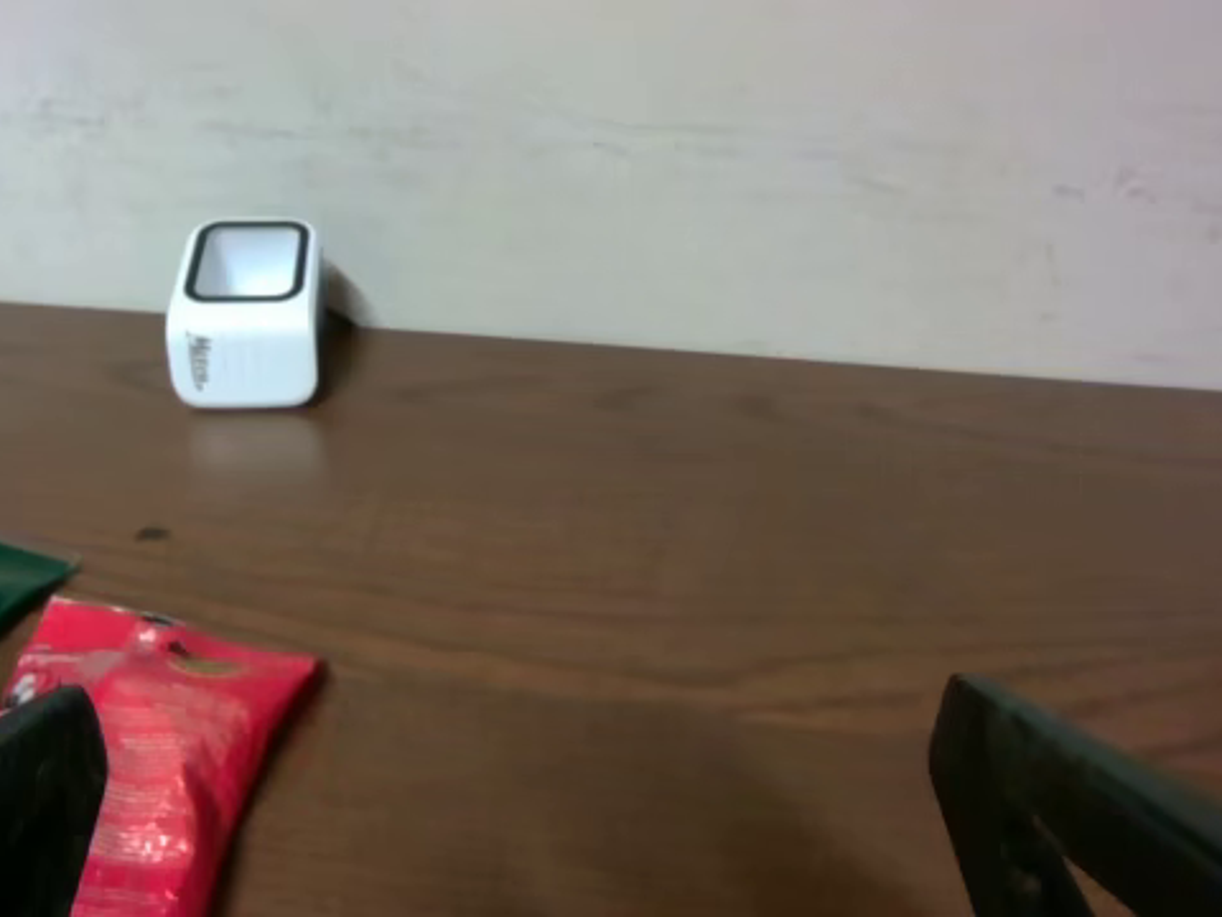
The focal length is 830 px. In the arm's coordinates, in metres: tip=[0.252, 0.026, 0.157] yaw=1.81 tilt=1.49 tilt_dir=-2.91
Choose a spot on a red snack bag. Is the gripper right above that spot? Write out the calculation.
Red snack bag: at (192, 696)
Where the gripper would land: below the image
Gap right in the image: about -0.102 m
Gap up in the image: about 0.132 m
Image right, in the arm's axes = (cos(yaw), sin(yaw)) = (cos(1.81), sin(1.81)) = (-0.237, 0.972)
Image up, in the arm's axes = (-sin(yaw), cos(yaw)) = (-0.972, -0.237)
Move = gap right * image right + gap up * image up = -0.102 * (-0.237, 0.972) + 0.132 * (-0.972, -0.237) = (-0.104, -0.130) m
Target = tip + move = (0.252, 0.026) + (-0.104, -0.130) = (0.148, -0.104) m
Length of the move = sqrt((-0.104)^2 + (-0.130)^2) = 0.166 m
Lined up (within 0.02 m)? 0.166 >= 0.02, so no
